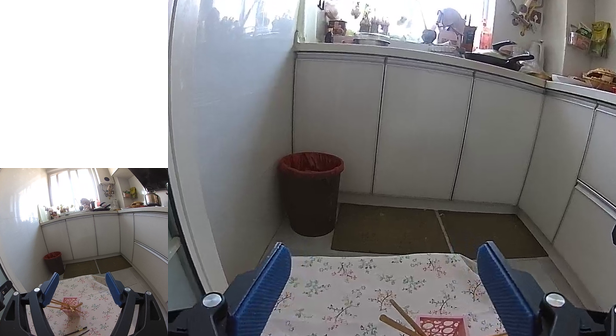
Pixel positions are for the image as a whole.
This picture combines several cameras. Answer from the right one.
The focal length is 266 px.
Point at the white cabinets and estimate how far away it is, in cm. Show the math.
Location: (425, 132)
Endpoints: (379, 125), (463, 135)
Size in pixels = sqrt((463 - 379)^2 + (135 - 125)^2) = 85 px
True size: about 39.8 cm
Distance from the camera = focal length * true size / size in pixels = 266 * 39.8 / 85 = 124.6 cm
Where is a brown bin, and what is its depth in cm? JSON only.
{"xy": [311, 192], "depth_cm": 99.5}
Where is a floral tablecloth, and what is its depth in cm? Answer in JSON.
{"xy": [321, 334], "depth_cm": 39.8}
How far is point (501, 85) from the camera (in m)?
1.116
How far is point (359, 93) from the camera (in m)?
1.125
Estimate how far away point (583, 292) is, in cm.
75.6
